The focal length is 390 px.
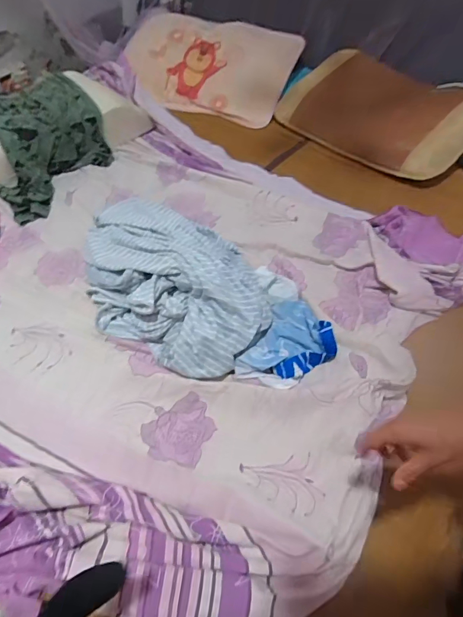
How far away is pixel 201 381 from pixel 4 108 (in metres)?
1.083

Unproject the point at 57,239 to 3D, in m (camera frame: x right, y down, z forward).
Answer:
(-0.495, -0.192, 1.081)

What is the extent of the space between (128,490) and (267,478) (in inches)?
9.67

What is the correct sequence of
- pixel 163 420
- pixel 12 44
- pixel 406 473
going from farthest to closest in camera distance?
pixel 12 44 → pixel 163 420 → pixel 406 473

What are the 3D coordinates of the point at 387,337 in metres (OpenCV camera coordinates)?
(0.337, 0.070, 0.911)

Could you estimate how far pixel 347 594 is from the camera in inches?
25.48

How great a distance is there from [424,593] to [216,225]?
0.953 metres

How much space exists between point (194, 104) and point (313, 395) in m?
1.302

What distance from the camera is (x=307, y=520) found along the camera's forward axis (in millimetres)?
612

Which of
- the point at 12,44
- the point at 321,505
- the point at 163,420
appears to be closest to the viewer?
the point at 321,505

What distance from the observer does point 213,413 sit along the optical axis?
0.761 metres

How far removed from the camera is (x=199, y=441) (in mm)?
725

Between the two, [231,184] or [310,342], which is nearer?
[310,342]

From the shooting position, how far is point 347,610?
0.628 metres

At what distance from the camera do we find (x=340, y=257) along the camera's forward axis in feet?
3.571

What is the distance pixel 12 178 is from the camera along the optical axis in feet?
3.749

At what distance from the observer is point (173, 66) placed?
5.314 feet

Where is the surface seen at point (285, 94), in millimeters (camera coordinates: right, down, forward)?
(190, -800, 1621)

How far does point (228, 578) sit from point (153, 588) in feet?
0.361

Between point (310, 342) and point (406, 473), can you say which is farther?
point (310, 342)

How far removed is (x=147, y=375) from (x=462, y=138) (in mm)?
1253

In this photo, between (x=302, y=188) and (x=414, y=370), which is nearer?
(x=414, y=370)

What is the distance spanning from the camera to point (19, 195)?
44.16 inches
